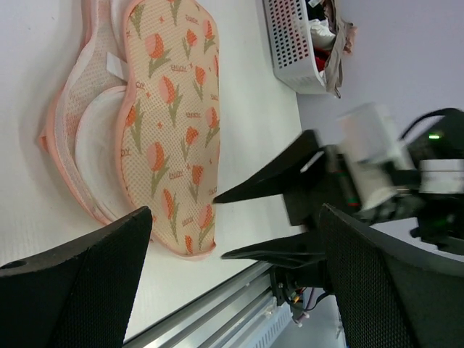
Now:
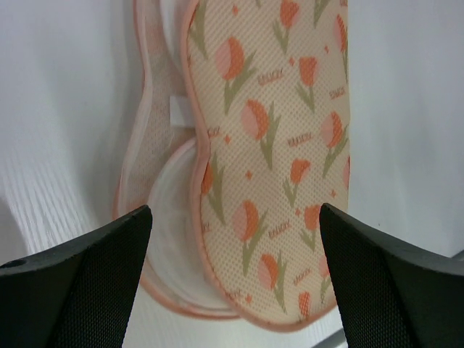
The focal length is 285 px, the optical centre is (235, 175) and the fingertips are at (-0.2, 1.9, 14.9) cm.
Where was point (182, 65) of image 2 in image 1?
[122, 35]
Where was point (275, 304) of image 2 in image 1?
[171, 233]
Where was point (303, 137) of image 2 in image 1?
[195, 114]
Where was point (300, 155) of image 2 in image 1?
[193, 125]
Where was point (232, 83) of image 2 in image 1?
[154, 61]
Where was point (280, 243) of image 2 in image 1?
[175, 185]
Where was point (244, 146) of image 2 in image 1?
[158, 105]
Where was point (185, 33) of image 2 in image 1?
[127, 17]
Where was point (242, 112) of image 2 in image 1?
[159, 81]
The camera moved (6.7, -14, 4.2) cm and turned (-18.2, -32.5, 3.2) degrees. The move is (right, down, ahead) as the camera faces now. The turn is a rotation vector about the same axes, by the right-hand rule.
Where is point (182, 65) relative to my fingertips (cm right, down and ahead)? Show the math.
Match in image 1: (122, 35)
Lens distortion: small
Corrected for the turn = (122, 35) rotated by (18.2, 32.5, -3.2) degrees = (273, -84)
Parallax in y = -84 - 65 = -149 px
Pixels from centre = -84 - 175 = -259 px
Depth = (focal length × move down - pixels from centre × move ahead) / parallax = (285 × (-14) - (-259) × 4.2) / (-149) = (-3990 - (-1087.8)) / (-149) = -2902.2 / (-149) = 19.5 cm
Right of the camera = (x - centre x) × depth / focal length = (182 - 235) × 19.5 / 285 = -3.6 cm
Down from the camera = (y - centre y) × depth / focal length = (65 - 175) × 19.5 / 285 = -7.5 cm
Offset = (right, down, depth) - fingertips = (-3.6, -7.5, 19.5) - (-0.2, 1.9, 14.9) = (-3.4, -9.4, 4.6) cm
Is that point where the fingertips would close? no
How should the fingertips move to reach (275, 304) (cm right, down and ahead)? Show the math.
Match in image 1: (171, 233)
Lens distortion: small
Corrected for the turn = (171, 233) rotated by (18.2, 32.5, -3.2) degrees = (340, 138)
Parallax in y = 138 - 304 = -166 px
Pixels from centre = 138 - 175 = -37 px
Depth = (focal length × move down - pixels from centre × move ahead) / parallax = (285 × (-14) - (-37) × 4.2) / (-166) = (-3990 - (-155.4)) / (-166) = -3834.6 / (-166) = 23.1 cm
Right of the camera ≈ 3.3 cm
Down from the camera ≈ 10.6 cm
Offset = (right, down, depth) - fingertips = (3.3, 10.6, 23.1) - (-0.2, 1.9, 14.9) = (3.5, 8.7, 8.2) cm
Is that point where the fingertips would close? no
